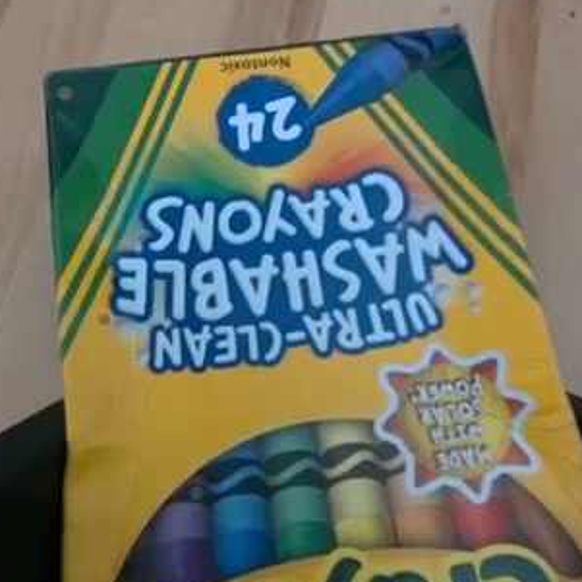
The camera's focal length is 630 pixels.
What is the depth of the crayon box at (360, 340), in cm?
8.9
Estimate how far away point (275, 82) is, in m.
0.102
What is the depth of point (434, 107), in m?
0.100
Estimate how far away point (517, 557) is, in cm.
7.7
